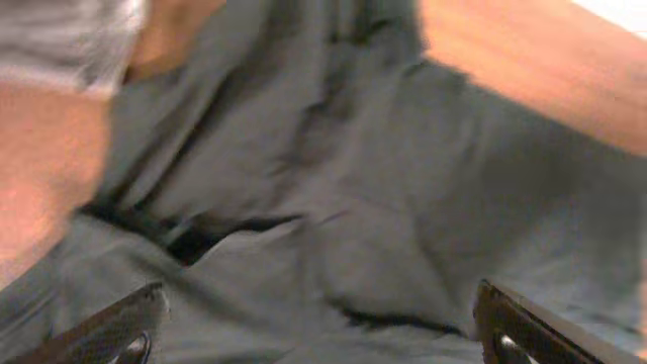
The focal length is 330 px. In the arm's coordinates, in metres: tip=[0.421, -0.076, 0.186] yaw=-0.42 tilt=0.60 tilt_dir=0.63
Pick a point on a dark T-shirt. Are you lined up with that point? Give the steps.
Dark T-shirt: at (334, 203)
Spot straight below the gripper: (250, 235)
Gap right in the picture ≈ 0.075 m
Gap up in the picture ≈ 0.027 m
Picture right, in the arm's axes = (cos(yaw), sin(yaw)) = (cos(-0.42), sin(-0.42)) = (0.913, -0.408)
Picture up, in the arm's axes = (-sin(yaw), cos(yaw)) = (0.408, 0.913)
Move = gap right × picture right + gap up × picture up = 0.075 × (0.913, -0.408) + 0.027 × (0.408, 0.913) = (0.079, -0.006) m
New position = tip + move = (0.421, -0.076) + (0.079, -0.006) = (0.500, -0.082) m
Distance to move = √(0.079² + (-0.006)²) = 0.079 m
Lined up (within 0.02 m)? 0.079 ≥ 0.02, so no
